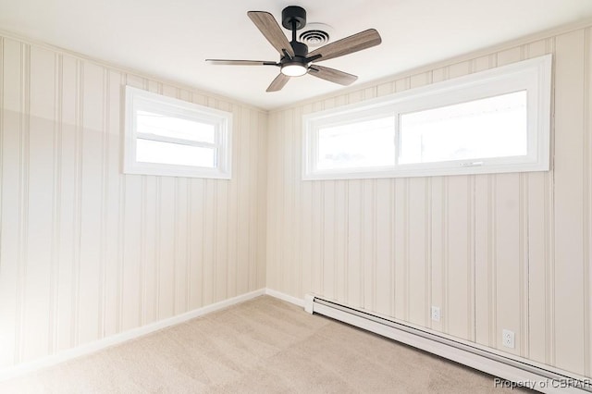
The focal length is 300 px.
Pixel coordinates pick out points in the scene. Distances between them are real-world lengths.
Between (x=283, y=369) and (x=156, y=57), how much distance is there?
270 centimetres

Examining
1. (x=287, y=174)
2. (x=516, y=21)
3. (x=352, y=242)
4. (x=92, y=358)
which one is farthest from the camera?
(x=287, y=174)

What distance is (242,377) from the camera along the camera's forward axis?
221cm

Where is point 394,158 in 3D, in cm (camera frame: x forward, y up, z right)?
(292, 37, 95)

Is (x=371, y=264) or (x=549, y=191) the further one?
(x=371, y=264)

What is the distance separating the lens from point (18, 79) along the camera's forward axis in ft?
7.22

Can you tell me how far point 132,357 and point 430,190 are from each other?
286 centimetres

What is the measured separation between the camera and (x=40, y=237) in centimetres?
231

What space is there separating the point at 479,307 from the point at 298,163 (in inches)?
91.6

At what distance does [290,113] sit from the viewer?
12.5 ft

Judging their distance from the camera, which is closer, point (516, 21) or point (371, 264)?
point (516, 21)

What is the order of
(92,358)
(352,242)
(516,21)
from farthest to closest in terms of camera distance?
(352,242) > (92,358) > (516,21)

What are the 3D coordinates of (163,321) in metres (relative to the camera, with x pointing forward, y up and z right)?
(3.03, -1.24, -1.32)

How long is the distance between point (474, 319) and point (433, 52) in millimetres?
2146

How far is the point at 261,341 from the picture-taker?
274 cm

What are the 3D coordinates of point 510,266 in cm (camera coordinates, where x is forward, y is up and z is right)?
(225, -52, 159)

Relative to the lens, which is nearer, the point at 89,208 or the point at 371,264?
the point at 89,208

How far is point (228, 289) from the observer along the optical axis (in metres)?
3.64

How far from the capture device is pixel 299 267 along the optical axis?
3.68 meters

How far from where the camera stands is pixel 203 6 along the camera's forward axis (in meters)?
1.85

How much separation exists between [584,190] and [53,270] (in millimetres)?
3851

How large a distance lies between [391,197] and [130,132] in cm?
250

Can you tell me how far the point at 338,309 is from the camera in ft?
10.4
